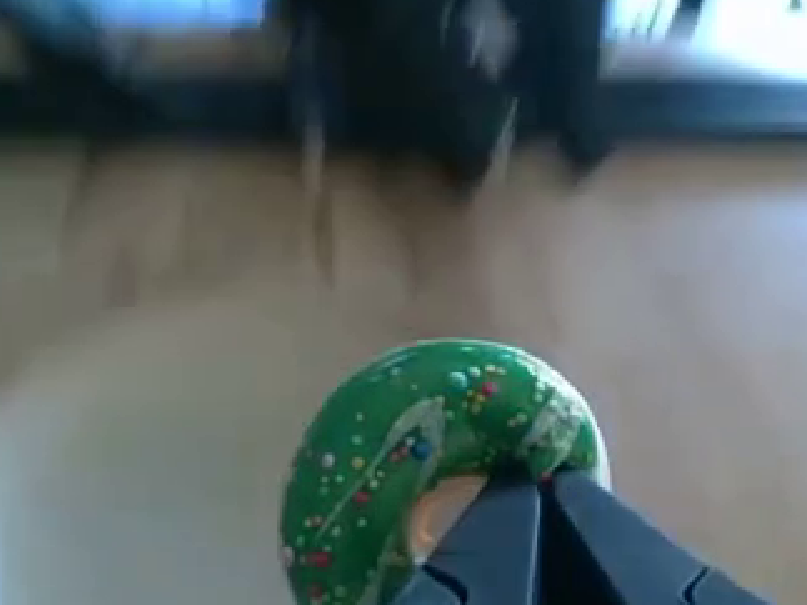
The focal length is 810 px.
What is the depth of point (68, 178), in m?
0.424
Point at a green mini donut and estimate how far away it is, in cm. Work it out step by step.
Location: (460, 408)
Opposite edges: (282, 555), (553, 371)
Span in the image = √((553 - 282)² + (555 - 371)²) = 328 px
Actual span ≈ 4.4 cm
Depth = focal length · actual span / span in the image = 810 · 4.4 / 328 = 10.9 cm
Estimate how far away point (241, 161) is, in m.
0.448
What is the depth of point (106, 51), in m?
0.425
